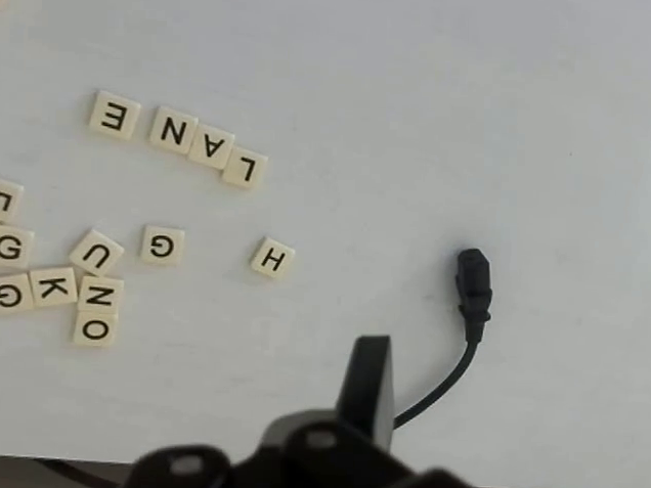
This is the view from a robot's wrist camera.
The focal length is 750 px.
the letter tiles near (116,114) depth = 37.2 cm
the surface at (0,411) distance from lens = 41.0 cm
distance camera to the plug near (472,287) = 43.9 cm
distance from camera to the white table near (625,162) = 46.3 cm
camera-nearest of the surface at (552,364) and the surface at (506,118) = the surface at (506,118)
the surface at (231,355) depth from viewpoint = 43.5 cm
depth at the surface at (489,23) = 40.8 cm
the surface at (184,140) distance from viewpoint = 38.4 cm
